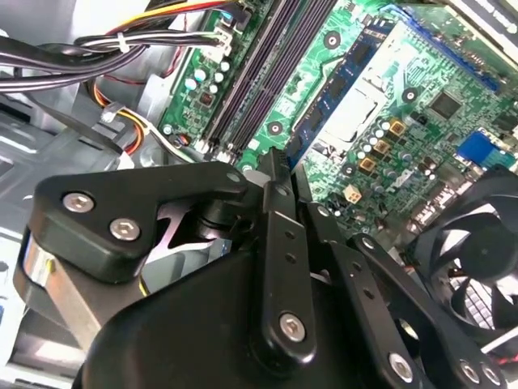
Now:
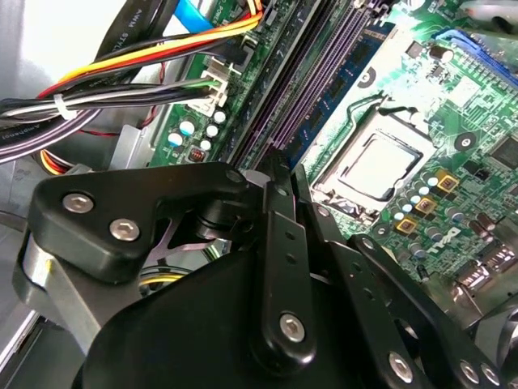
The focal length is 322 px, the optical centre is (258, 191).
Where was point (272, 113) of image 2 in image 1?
[264, 66]
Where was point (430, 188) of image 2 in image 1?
[385, 132]
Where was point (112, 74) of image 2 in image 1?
[156, 22]
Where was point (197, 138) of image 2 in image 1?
[207, 86]
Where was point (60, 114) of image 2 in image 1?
[119, 47]
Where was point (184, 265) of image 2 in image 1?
hidden
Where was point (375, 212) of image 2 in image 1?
[343, 152]
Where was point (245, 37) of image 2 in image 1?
[245, 6]
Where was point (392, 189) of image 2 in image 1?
[355, 132]
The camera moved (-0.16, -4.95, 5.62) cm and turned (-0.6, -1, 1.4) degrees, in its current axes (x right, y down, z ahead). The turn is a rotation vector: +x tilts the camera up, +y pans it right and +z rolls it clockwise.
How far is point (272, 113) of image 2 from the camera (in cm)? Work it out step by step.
Match in image 1: (264, 66)
Lens distortion: small
With the camera's turn undone = (264, 66) rotated by (0.6, 1, -1.4) degrees = (267, 62)
Shift in y = 62 - 113 = -51 px
Pixels from centre = 62 - 191 = -129 px
Depth = (focal length · move down - pixels from centre · move ahead) / shift = (322 · (-4.95) - (-129) · 5.62) / (-51) = (-1593.9 - (-724.98)) / (-51) = -868.92 / (-51) = 17.0 cm
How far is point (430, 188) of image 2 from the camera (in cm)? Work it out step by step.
Match in image 1: (385, 132)
Lens distortion: small
With the camera's turn undone = (385, 132) rotated by (0.6, 1, -1.4) degrees = (390, 125)
Shift in y = 125 - 188 = -63 px
Pixels from centre = 125 - 191 = -66 px
Depth = (focal length · move down - pixels from centre · move ahead) / shift = (322 · (-4.95) - (-66) · 5.62) / (-63) = (-1593.9 - (-370.92)) / (-63) = -1222.98 / (-63) = 19.4 cm
